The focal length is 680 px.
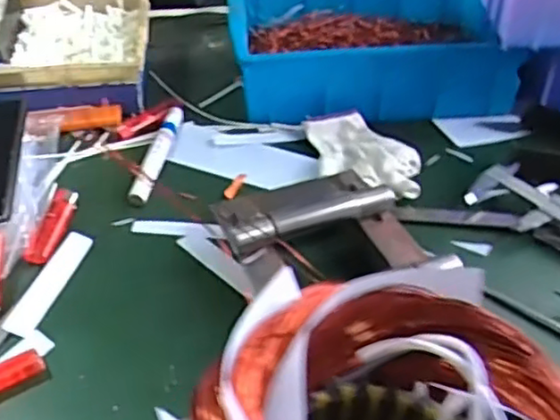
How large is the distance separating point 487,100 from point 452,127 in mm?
46

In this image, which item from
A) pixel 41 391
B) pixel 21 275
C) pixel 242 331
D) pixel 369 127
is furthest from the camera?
pixel 369 127

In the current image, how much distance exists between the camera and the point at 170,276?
21.20 inches

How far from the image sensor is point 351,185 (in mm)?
587

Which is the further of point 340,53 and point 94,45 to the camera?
point 94,45

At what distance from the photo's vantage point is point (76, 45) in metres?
0.744

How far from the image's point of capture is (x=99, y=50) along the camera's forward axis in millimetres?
732

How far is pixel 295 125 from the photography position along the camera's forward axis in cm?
69.8

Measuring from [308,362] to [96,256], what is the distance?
35.9cm

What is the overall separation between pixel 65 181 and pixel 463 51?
1.307ft

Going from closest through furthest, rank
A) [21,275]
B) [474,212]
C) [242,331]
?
[242,331]
[21,275]
[474,212]

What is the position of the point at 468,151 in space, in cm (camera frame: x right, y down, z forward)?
(18.1, -5.7, 67.3)

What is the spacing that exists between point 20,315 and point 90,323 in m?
0.055

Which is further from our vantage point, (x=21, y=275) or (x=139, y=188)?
(x=139, y=188)

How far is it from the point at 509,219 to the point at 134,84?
15.15 inches

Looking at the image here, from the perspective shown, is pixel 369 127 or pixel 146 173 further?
pixel 369 127

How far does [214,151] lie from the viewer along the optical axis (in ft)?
2.217

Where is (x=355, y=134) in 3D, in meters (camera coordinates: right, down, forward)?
(0.073, -0.074, 0.673)

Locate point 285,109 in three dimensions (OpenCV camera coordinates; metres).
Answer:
(0.005, -0.101, 0.685)

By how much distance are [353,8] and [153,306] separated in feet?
1.580

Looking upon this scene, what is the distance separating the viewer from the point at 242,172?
2.120ft

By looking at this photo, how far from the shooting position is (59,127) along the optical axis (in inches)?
26.43

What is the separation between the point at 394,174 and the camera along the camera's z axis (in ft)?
2.024
